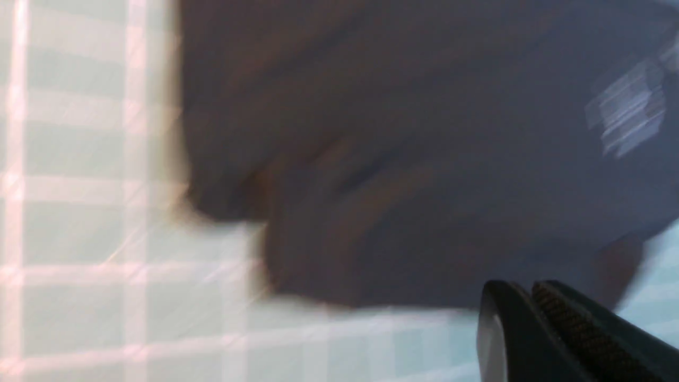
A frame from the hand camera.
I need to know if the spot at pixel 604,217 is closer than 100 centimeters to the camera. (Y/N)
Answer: Y.
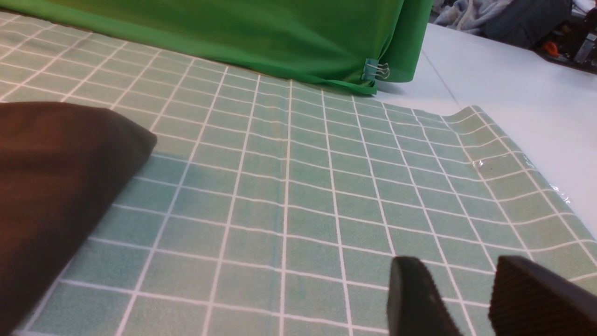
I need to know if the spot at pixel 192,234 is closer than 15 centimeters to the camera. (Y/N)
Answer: N.
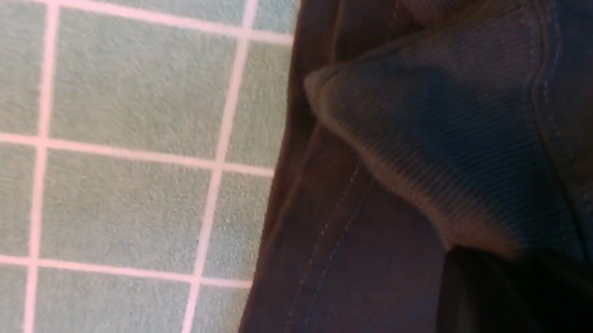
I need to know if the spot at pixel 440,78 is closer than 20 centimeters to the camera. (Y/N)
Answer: Y.
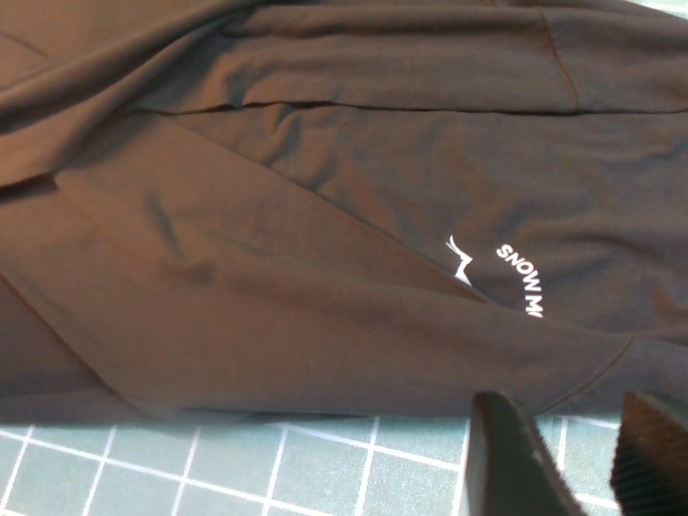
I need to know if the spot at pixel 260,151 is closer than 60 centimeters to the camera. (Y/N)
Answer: Y.
